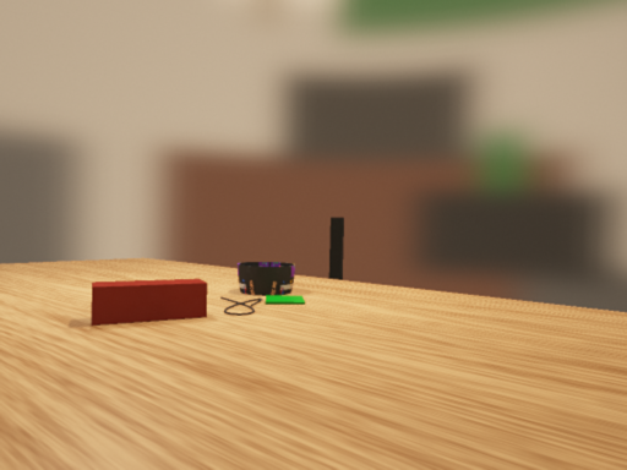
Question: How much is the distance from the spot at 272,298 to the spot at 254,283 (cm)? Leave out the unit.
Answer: 6

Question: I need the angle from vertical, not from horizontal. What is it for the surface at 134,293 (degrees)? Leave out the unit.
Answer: 0

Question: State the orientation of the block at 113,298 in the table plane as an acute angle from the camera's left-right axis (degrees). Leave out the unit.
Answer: 27

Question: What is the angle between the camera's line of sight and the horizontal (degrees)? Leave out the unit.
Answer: 1

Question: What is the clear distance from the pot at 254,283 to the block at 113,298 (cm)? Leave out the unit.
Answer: 14

